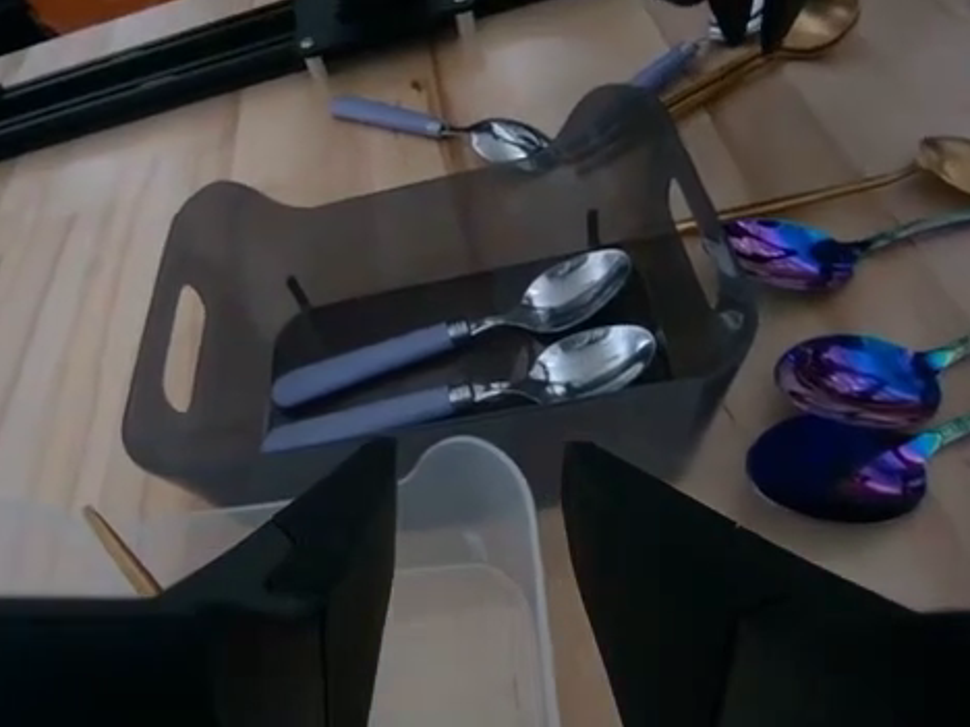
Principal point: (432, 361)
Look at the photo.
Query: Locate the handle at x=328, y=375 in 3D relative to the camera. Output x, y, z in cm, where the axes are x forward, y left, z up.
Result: (29.8, 4.5, -0.7)
